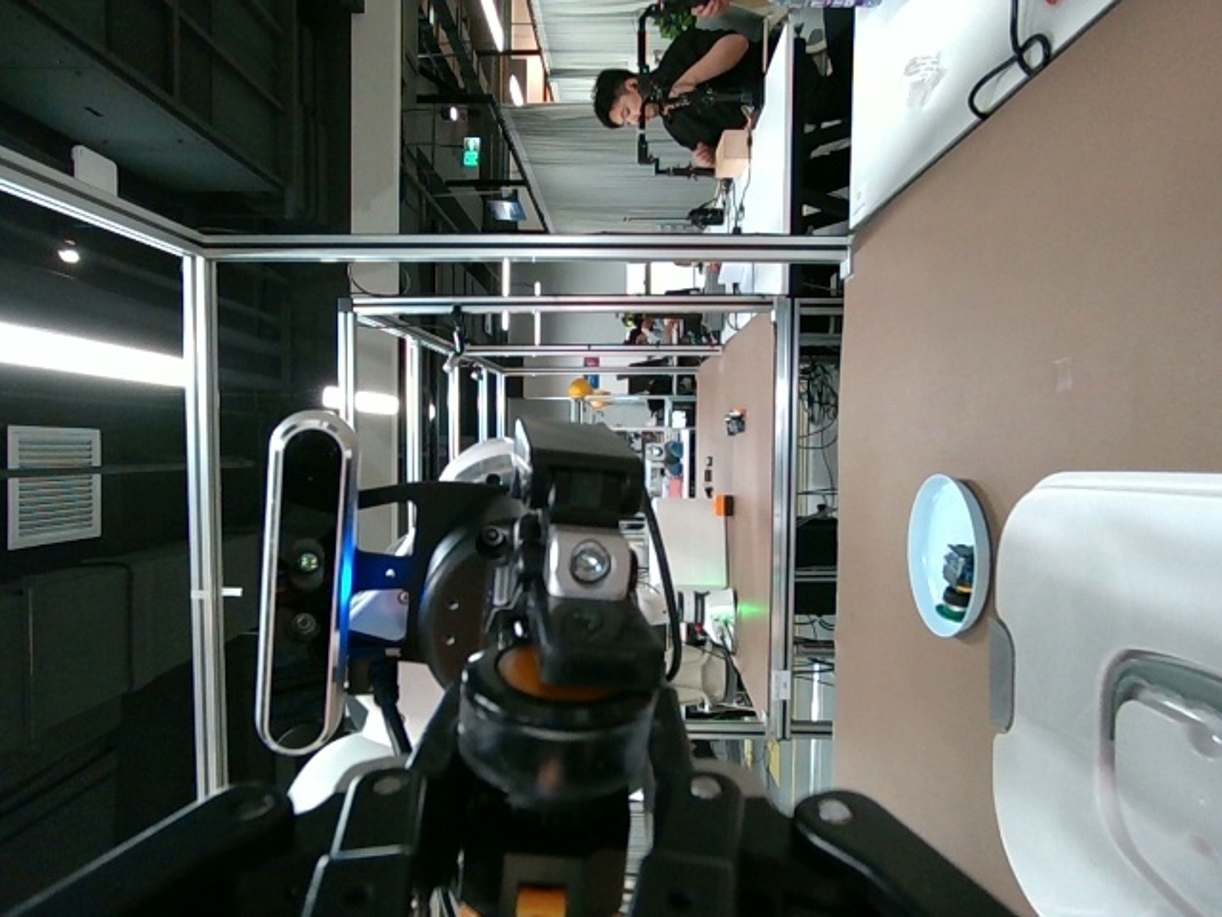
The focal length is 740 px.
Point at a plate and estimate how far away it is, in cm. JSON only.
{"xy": [948, 533], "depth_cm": 83.6}
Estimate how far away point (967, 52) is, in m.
0.848
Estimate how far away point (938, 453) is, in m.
0.910
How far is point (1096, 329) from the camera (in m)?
0.597
